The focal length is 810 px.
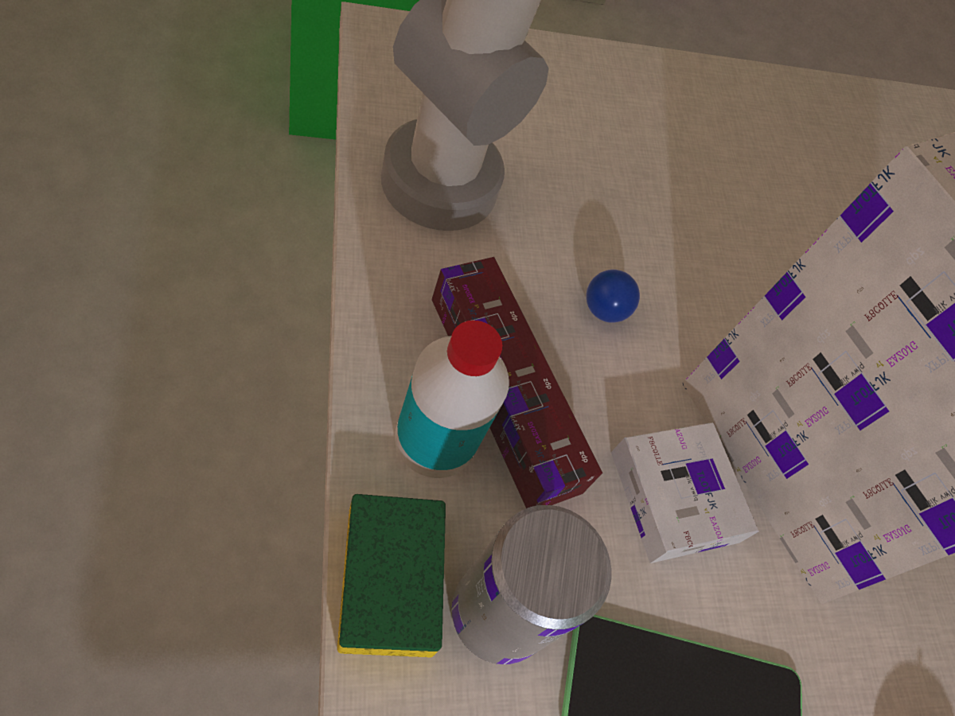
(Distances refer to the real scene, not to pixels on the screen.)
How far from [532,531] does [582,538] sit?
0.03m

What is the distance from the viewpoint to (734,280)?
0.71m

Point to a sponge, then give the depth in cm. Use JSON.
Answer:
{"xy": [393, 577], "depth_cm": 49.6}

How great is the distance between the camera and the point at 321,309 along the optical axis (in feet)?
4.91

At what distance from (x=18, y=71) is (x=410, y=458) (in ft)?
4.98

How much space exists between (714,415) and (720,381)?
33mm

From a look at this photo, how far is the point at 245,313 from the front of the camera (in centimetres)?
145.9

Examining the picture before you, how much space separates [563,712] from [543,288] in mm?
323

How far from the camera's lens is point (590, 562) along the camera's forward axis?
0.43 metres

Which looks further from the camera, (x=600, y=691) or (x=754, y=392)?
(x=754, y=392)

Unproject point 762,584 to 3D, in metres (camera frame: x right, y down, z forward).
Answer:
(0.205, 0.162, 0.578)

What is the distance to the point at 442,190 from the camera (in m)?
0.65

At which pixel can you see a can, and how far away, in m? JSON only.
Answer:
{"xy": [532, 585], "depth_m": 0.416}

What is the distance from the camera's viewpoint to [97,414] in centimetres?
131.2

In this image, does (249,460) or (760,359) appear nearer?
(760,359)

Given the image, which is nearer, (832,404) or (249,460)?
(832,404)

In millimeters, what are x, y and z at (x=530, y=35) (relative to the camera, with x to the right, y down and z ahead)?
(54, -327, 818)

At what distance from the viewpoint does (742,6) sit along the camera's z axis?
2265mm

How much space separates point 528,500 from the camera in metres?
0.56
